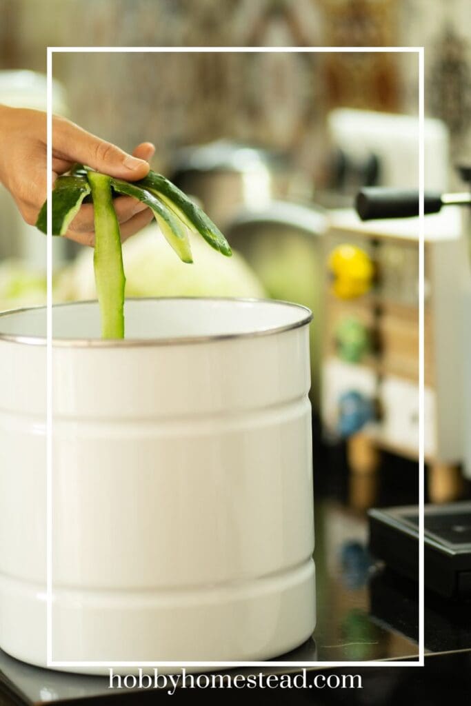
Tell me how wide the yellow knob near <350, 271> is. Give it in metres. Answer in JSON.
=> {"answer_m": 0.04}
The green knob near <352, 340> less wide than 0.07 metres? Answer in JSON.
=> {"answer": true}
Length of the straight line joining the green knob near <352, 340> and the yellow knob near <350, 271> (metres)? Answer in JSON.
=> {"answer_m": 0.06}
